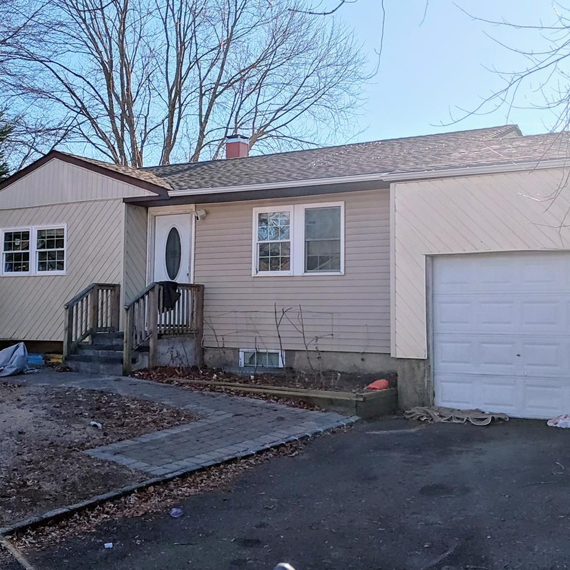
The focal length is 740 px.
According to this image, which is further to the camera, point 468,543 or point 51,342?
point 51,342

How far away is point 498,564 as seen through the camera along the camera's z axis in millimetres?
4960

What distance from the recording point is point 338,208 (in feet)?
40.6

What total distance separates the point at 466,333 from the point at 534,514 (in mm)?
4756

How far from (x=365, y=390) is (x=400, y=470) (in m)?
3.32

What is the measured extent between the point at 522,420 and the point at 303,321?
4.05 metres

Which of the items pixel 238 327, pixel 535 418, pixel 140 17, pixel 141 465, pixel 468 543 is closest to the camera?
pixel 468 543

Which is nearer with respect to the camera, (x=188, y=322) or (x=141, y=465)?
(x=141, y=465)

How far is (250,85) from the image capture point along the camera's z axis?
26165 millimetres

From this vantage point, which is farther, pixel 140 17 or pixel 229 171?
pixel 140 17

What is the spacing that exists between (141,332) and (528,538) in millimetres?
9378

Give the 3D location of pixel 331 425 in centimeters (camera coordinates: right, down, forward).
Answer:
(61, 181, 969)

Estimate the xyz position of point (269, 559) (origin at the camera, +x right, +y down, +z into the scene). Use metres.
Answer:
(-0.10, 1.87, 5.18)

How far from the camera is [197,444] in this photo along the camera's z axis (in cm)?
842

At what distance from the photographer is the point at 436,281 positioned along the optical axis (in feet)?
35.7

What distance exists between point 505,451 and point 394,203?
435cm

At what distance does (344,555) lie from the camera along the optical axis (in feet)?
17.1

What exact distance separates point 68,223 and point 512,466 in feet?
34.2

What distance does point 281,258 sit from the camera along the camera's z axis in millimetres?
13015

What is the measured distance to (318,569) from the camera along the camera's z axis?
16.2 feet

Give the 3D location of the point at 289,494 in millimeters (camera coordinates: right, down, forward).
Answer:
(44, 1890, 6819)

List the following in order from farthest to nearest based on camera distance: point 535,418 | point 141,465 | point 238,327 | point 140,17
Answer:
point 140,17, point 238,327, point 535,418, point 141,465

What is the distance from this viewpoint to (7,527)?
5695mm
